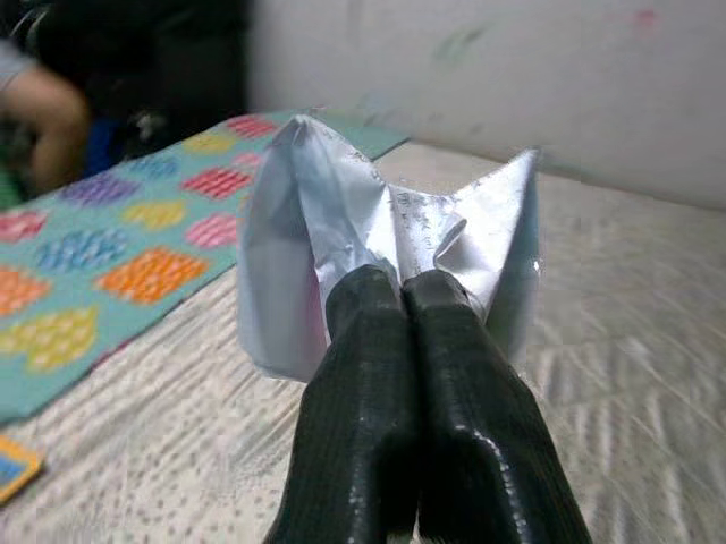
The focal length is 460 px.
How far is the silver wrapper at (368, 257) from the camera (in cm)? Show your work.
Actual size ≈ 8.0 cm
Endpoints: (238, 238), (531, 282)
Size in pixels = √((531 - 238)² + (282 - 238)²) = 296 px
Depth = focal length × actual size / size in pixels = 460 × 8.0 / 296 = 12.4 cm
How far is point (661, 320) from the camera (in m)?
0.751
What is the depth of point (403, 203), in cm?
12.8
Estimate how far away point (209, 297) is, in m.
0.717
